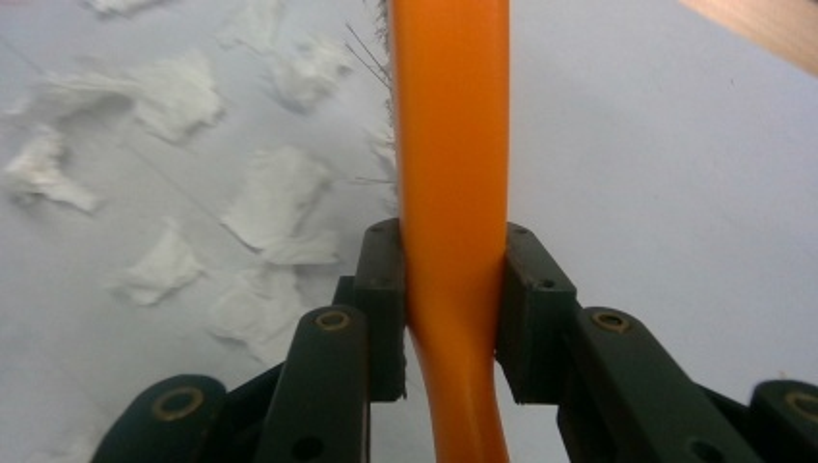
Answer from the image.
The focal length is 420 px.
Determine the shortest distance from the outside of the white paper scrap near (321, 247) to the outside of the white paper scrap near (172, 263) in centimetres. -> 2.9
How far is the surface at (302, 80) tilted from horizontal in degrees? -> 1
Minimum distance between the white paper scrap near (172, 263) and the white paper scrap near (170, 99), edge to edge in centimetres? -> 4.5
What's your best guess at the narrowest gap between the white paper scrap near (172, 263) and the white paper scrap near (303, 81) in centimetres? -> 8.6
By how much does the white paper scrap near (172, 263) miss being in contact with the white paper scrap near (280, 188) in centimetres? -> 1.9
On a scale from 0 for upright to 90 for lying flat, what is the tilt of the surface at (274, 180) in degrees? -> 85
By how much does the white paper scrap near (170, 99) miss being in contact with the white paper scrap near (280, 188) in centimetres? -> 3.3
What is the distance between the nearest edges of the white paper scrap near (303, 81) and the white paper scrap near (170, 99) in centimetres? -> 3.0
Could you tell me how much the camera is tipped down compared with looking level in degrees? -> 71
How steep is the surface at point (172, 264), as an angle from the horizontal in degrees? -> 5
